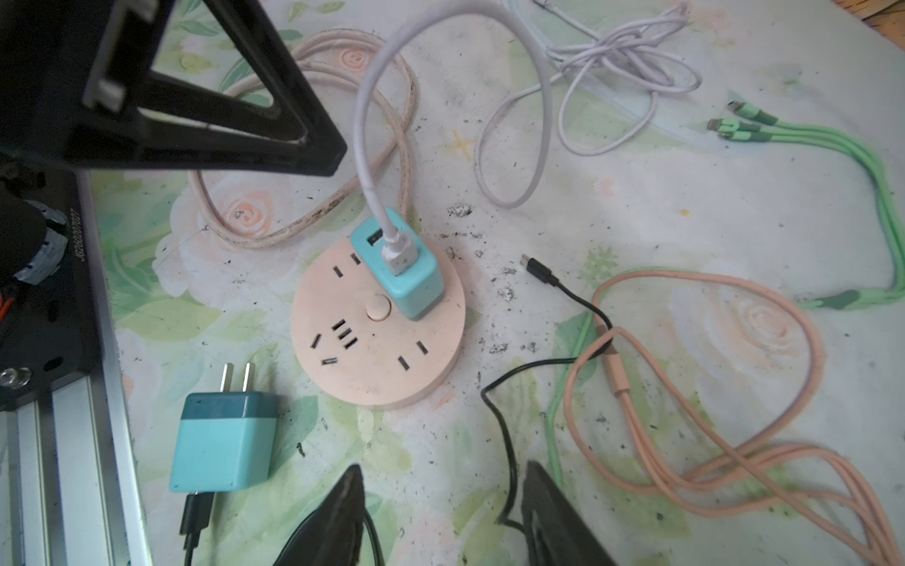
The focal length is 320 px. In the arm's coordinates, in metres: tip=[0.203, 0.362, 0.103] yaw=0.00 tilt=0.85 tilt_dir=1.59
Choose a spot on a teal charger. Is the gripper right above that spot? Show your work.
Teal charger: pixel (227, 425)
Where the gripper would land: (443, 458)
Error right in the picture ≈ -0.113 m
Error up in the picture ≈ 0.017 m
Picture right, in the arm's axes = (cos(yaw), sin(yaw)) = (cos(0.00), sin(0.00)) = (1.000, 0.000)
Picture up, in the arm's axes = (-sin(yaw), cos(yaw)) = (0.000, 1.000)
Move = error right × picture right + error up × picture up = -0.113 × (1.000, 0.000) + 0.017 × (0.000, 1.000) = (-0.113, 0.017) m
Goal = tip + move = (0.203, 0.362) + (-0.113, 0.017) = (0.090, 0.379) m
Distance to move = √((-0.113)² + 0.017²) = 0.114 m
Lined up (within 0.02 m)? 0.114 ≥ 0.02, so no
